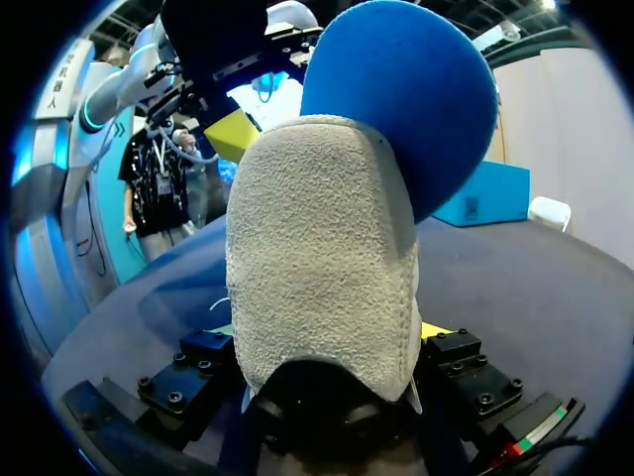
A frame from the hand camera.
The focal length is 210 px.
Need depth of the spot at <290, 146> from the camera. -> 0.058 meters
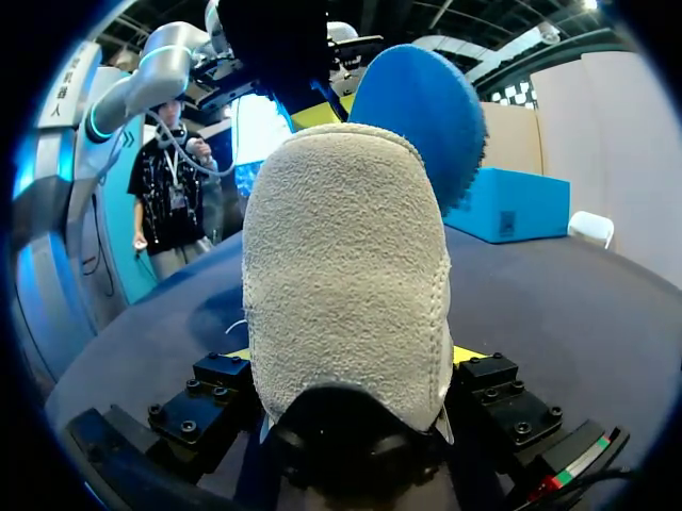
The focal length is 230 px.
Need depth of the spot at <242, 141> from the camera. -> 1.525 meters
